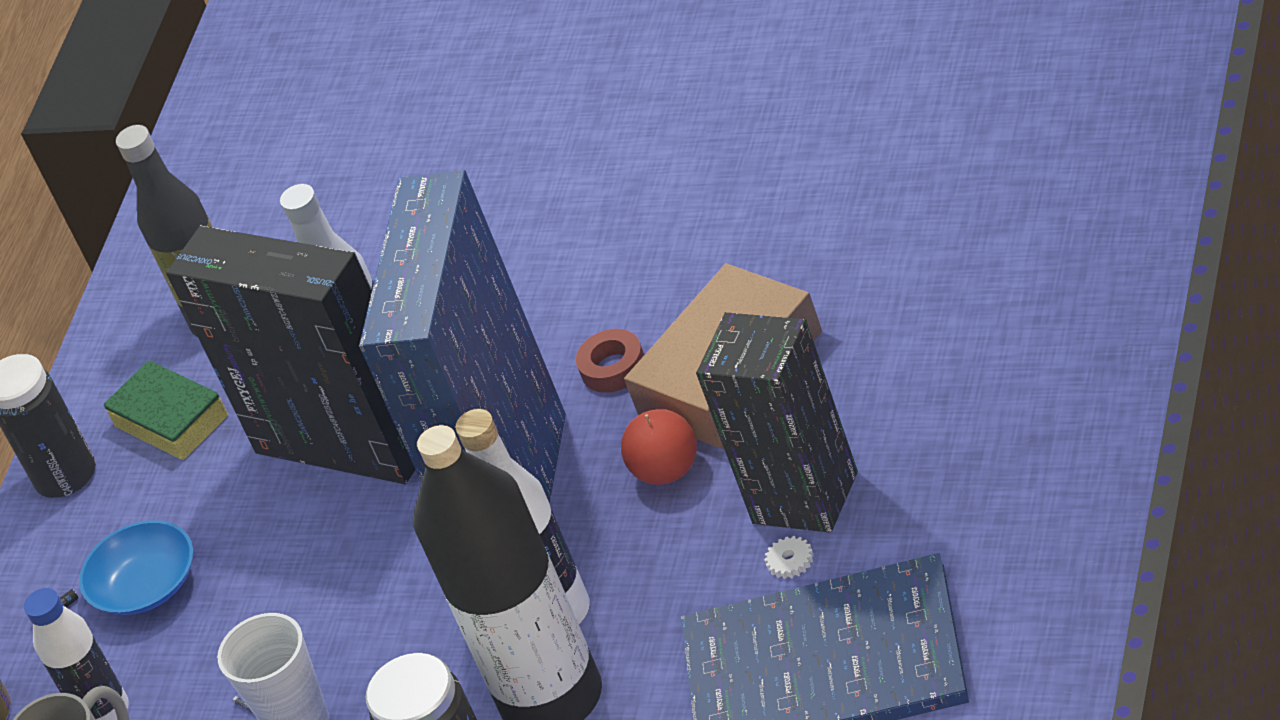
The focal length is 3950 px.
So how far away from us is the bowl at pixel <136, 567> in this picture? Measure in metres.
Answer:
approximately 3.45m
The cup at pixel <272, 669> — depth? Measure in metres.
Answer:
approximately 3.26m
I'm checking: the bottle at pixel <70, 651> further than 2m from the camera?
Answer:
yep
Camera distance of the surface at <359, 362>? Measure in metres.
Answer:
approximately 3.34m
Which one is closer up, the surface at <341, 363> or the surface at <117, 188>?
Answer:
the surface at <341, 363>
